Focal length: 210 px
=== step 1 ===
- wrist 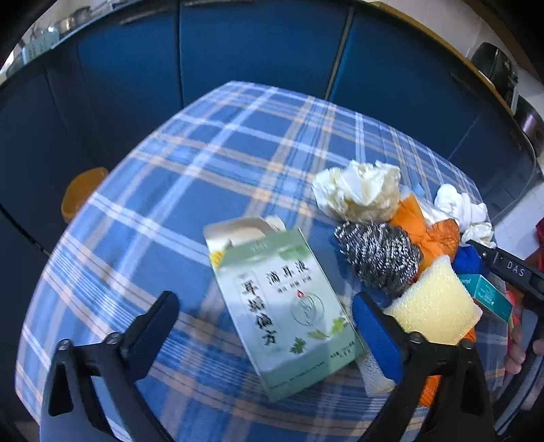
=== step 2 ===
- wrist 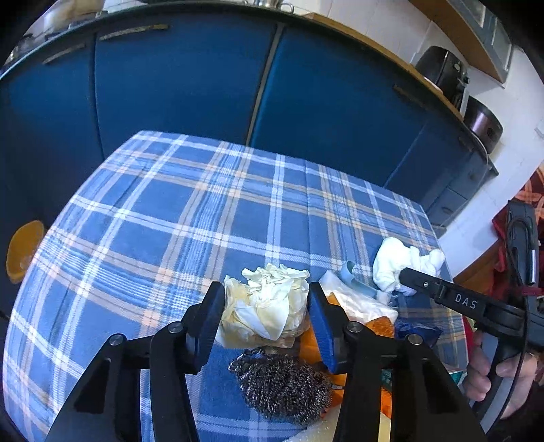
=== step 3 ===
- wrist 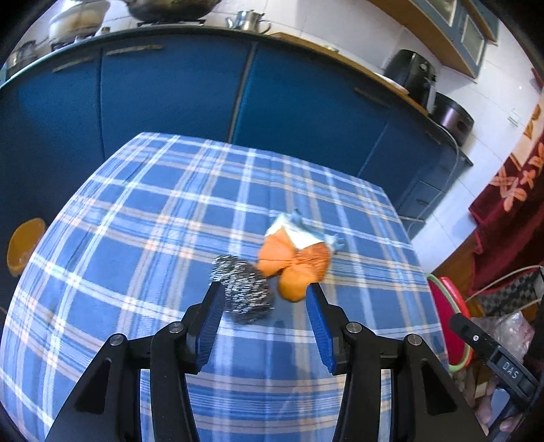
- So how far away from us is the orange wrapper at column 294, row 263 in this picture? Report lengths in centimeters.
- Somewhere near 19.2 centimeters.
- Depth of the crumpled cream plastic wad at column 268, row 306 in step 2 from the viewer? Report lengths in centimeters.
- The camera is 10.0 centimeters from the crumpled cream plastic wad at column 268, row 306 in step 2.
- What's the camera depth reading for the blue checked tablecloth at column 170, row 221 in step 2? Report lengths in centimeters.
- About 18.3 centimeters from the camera.
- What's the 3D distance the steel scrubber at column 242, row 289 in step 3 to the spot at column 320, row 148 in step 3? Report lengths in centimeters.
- That's roughly 56.1 centimeters.
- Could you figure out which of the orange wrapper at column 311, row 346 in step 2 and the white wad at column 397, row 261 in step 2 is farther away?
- It would be the white wad.
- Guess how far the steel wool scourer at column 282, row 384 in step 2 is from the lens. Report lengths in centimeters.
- Roughly 9.1 centimeters.
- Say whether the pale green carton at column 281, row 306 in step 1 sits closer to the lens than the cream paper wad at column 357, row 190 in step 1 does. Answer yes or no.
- Yes
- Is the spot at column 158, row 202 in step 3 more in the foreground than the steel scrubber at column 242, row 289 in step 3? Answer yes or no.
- No
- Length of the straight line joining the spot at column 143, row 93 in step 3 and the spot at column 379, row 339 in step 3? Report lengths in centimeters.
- About 59.2 centimeters apart.
